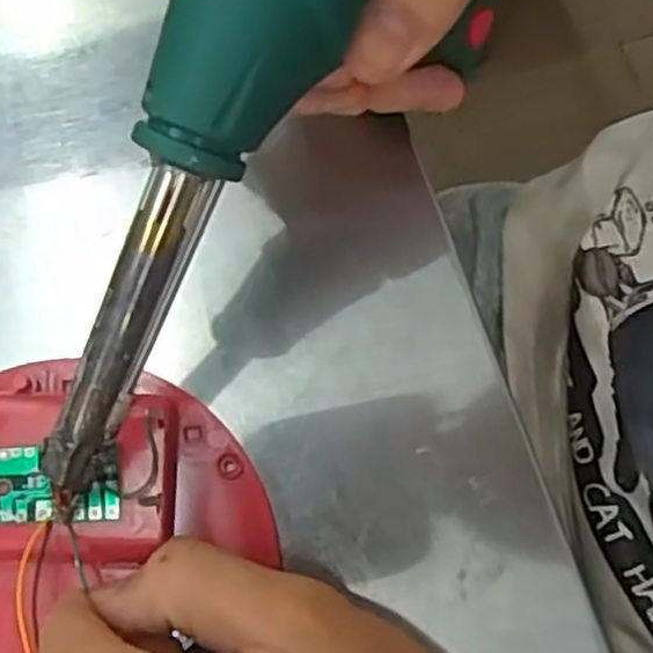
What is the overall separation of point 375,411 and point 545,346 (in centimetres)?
18.2

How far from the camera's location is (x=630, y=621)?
0.333 m

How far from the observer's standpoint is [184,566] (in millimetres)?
209

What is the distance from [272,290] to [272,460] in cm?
22.6

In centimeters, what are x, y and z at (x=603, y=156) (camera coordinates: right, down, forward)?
(13.3, -8.4, 44.6)

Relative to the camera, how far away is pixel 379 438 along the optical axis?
0.564 metres

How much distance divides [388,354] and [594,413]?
21.6 centimetres

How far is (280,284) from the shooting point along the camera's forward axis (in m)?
0.353

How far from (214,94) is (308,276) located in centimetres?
18.1

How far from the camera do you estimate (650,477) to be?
1.101 ft

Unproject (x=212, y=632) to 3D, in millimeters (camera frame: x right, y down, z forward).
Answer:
(-28, 73, 207)

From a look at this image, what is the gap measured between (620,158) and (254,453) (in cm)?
27.0

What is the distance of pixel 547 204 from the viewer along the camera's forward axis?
440 millimetres

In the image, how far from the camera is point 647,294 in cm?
36.8

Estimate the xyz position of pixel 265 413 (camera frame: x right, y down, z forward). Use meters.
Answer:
(-0.040, 0.055, 0.553)

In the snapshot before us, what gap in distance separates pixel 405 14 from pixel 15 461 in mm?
157

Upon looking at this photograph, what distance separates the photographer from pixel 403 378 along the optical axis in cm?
56.3

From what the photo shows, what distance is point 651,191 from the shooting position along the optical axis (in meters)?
0.385
